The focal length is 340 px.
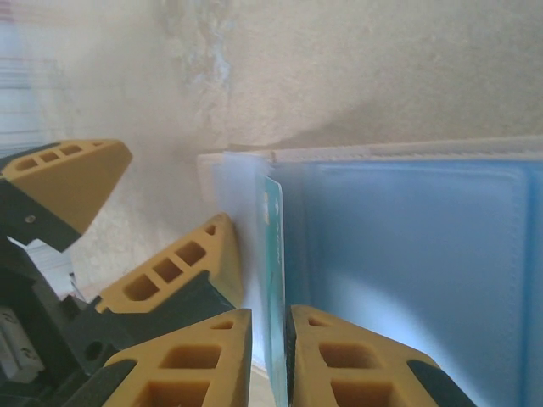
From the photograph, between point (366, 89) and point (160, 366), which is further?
point (366, 89)

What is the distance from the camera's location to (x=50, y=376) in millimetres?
126

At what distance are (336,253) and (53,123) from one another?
48.5 centimetres

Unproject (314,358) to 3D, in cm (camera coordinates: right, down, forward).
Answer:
(0.9, 3.0, 6.5)

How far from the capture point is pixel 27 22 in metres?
0.438

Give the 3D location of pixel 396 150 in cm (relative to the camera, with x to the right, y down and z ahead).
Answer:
(3.6, -1.4, 9.5)

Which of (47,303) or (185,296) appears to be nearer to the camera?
(185,296)

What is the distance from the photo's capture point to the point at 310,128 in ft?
0.382

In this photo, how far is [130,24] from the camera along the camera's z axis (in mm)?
206

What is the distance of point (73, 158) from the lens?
18.8 cm

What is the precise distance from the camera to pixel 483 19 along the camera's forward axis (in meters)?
0.073

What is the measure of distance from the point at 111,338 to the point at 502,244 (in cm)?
11.5

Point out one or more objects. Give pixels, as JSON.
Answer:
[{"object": "teal credit card", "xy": [273, 246]}]

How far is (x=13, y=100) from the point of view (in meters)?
0.565

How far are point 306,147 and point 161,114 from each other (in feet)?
0.384

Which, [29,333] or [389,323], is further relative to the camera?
[29,333]

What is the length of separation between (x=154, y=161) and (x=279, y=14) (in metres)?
0.140

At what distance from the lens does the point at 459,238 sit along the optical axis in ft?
0.279
